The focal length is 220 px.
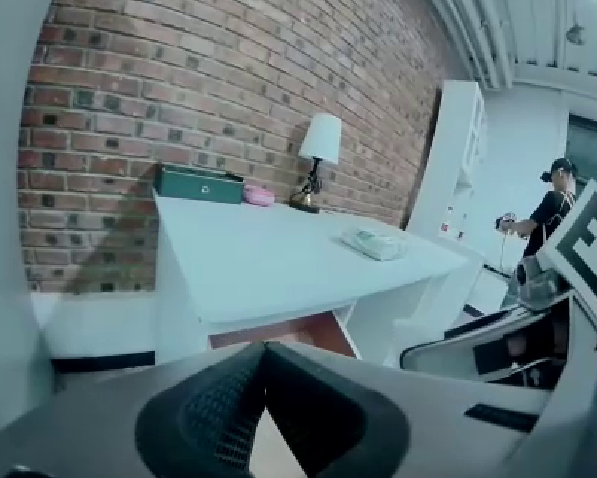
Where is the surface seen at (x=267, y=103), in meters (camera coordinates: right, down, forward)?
(-0.105, -0.508, 0.758)

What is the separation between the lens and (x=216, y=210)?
531 millimetres

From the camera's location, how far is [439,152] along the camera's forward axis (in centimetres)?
159.0

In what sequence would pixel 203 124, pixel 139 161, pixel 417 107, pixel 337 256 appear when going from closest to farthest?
pixel 337 256 → pixel 139 161 → pixel 203 124 → pixel 417 107

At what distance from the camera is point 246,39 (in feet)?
1.99

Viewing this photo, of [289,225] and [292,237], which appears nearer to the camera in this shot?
[292,237]

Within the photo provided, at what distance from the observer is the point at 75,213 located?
474 mm

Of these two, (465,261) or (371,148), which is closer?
(465,261)

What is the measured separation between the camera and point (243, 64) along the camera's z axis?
64.2cm

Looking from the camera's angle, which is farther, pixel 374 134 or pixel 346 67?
pixel 374 134

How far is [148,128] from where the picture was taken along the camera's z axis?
0.54 m

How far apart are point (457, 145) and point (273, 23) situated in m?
1.55

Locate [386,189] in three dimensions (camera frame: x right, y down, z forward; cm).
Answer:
(60.8, -33.3, 151.2)

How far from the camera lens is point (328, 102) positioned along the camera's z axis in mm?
932

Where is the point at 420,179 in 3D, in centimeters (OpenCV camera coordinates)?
(106.4, -50.2, 183.9)

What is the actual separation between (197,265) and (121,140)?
56.0 cm

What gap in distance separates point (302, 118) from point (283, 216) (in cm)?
48.1

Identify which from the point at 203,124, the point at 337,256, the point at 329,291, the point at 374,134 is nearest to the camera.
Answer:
the point at 329,291

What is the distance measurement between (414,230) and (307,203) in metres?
1.24

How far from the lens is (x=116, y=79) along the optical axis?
423 millimetres

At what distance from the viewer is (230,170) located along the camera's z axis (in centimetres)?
76.9

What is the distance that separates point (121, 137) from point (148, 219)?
274 millimetres

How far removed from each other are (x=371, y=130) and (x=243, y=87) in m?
0.80
